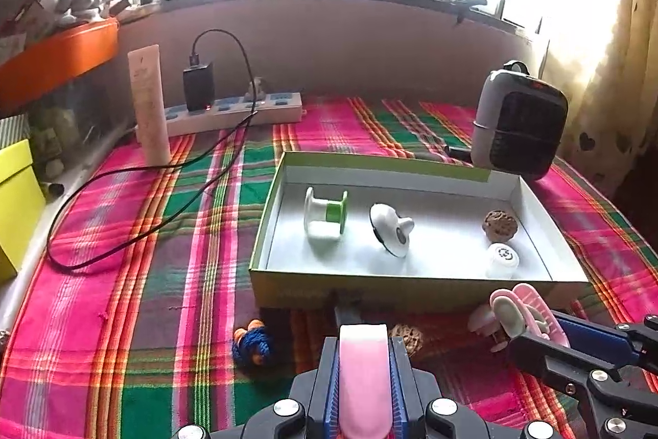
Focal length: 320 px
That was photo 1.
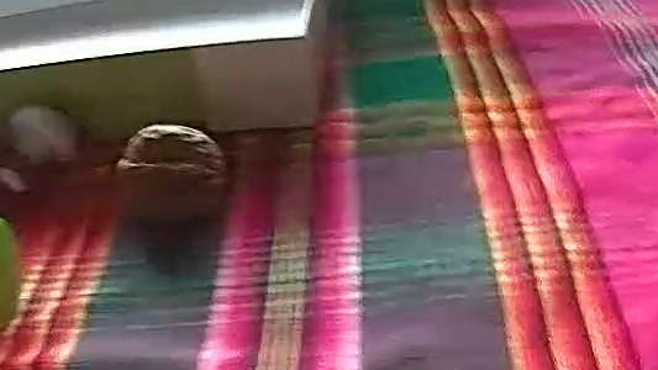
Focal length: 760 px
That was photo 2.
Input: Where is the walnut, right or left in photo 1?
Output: right
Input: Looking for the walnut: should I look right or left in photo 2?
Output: left
